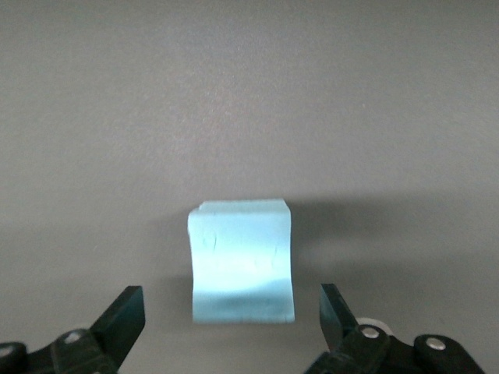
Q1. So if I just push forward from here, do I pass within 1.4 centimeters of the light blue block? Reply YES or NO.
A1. NO

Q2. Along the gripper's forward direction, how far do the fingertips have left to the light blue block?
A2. Approx. 0.7 centimeters

